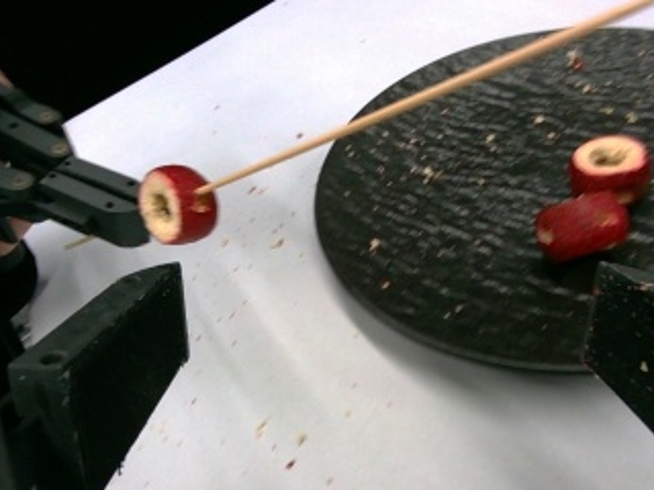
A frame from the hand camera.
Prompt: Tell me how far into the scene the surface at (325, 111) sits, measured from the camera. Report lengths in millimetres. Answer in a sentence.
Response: From the lens, the surface at (325, 111) is about 318 millimeters away.

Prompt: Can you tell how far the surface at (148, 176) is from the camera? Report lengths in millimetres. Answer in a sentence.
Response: Seen from the camera, the surface at (148, 176) lies at a depth of 160 millimeters.

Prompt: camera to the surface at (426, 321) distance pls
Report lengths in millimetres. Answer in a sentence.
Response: Relative to the camera, the surface at (426, 321) sits at a depth of 164 millimeters.

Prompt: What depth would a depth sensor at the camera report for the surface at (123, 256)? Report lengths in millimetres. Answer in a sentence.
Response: The estimated depth of the surface at (123, 256) from the camera is 290 millimeters.

